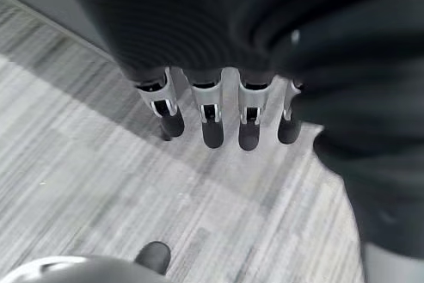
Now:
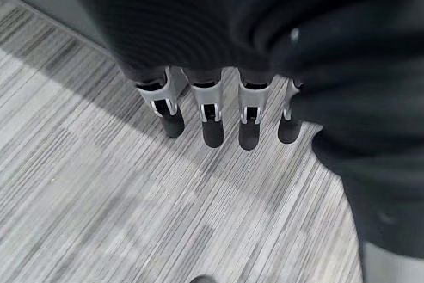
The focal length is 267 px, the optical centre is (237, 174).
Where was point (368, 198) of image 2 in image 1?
on the gripper
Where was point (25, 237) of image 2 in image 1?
[14, 243]
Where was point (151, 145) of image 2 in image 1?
[145, 147]
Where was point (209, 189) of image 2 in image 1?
[204, 192]
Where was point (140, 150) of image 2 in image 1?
[134, 152]
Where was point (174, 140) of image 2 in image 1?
[168, 142]
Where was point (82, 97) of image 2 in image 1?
[73, 97]
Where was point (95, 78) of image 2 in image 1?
[86, 77]
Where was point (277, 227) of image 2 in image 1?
[271, 229]
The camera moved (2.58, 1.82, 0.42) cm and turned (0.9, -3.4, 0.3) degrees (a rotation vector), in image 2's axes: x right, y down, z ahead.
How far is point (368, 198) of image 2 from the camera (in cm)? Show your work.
In image 1: it moves with the camera, so can't triangulate
Depth ≈ 6.3 cm
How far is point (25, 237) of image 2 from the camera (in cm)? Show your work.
In image 1: (14, 243)
Lens distortion: small
Without the rotation = (14, 243) rotated by (-0.9, 3.4, -0.3) degrees = (39, 245)
Disparity in x = 39 − 25 = 14 px
Pixels from centre = 39 − 237 = -198 px
Depth = (focal length × move right − pixels from centre × move ahead) ÷ disparity = (267 × 2.58 − (-198) × 0.42) ÷ 14 = (688.86 − (-83.16)) ÷ 14 = 772.02 ÷ 14 = 55.1 cm
